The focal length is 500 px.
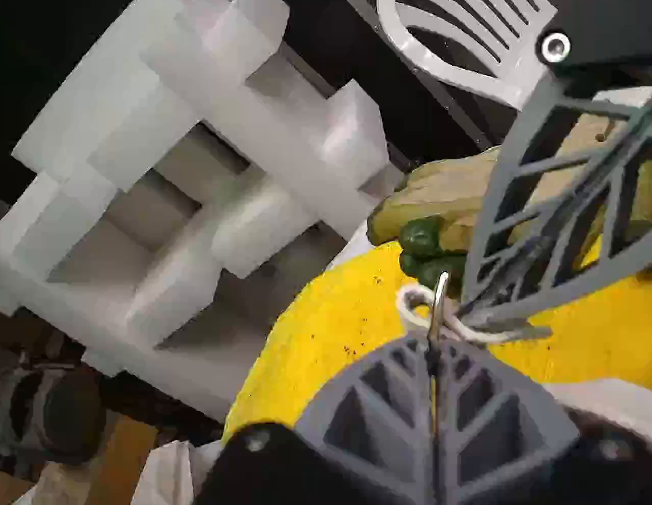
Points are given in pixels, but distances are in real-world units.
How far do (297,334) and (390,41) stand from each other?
0.853 meters

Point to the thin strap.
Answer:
(512, 330)

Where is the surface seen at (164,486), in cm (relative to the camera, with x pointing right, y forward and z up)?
(-12.7, 39.5, -17.9)

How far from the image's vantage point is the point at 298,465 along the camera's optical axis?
0.069 meters

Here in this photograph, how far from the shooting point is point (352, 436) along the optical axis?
0.085 m

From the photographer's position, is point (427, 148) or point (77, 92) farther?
point (427, 148)

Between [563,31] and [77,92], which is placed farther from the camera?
[77,92]

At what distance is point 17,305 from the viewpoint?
105.7 centimetres

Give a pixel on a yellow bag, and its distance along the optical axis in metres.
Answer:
(599, 341), 0.206 metres

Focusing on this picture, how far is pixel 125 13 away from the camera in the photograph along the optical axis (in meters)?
0.932

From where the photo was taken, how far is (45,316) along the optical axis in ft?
3.486

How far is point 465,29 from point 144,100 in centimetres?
72.1

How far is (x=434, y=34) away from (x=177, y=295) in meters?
0.762

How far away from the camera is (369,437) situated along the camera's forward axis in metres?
0.087

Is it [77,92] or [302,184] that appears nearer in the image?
[302,184]

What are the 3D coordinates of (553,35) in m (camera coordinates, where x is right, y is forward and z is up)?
(0.051, 0.102, 0.050)

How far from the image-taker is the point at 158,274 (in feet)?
3.702

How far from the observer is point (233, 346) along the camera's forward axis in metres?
1.278

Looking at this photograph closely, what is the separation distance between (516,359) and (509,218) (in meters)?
0.119
